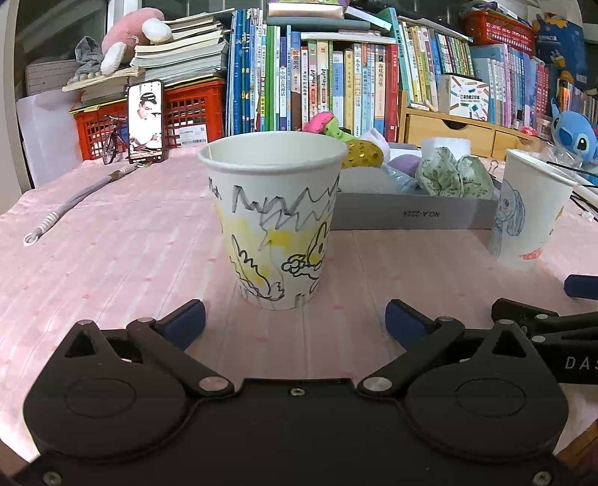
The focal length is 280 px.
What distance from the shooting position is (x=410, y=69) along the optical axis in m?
0.51

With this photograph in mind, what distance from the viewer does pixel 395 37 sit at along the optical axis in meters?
0.45

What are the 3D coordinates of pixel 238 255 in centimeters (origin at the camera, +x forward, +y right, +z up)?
(13.9, -3.0, -1.0)

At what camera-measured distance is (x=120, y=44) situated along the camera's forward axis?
1.226 feet

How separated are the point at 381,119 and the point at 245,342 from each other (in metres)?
0.55

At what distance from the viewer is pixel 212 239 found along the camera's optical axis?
0.22m

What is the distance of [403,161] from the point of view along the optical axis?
1.007 ft

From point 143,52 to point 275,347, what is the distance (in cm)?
56.2

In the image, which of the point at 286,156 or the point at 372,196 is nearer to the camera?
the point at 286,156

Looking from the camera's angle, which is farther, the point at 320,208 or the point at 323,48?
the point at 323,48

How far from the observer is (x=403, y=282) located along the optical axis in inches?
6.84

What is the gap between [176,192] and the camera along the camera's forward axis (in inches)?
12.15

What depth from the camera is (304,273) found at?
0.15 m

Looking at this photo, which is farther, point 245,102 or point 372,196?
point 245,102

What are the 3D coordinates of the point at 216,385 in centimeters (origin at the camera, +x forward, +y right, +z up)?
(5.8, -1.9, -3.6)

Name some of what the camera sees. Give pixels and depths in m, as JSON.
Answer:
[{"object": "grey tray", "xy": [411, 215], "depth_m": 0.222}, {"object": "cat cup", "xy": [531, 209], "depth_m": 0.155}, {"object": "pink-green toy", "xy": [325, 123], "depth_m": 0.335}, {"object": "yellow drawing", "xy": [275, 221], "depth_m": 0.120}, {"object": "propped phone", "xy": [146, 122], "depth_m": 0.426}, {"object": "green-white cloth ball", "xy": [452, 176], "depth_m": 0.246}]

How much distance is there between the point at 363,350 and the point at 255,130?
19.14 inches

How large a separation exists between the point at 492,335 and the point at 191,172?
0.39 m
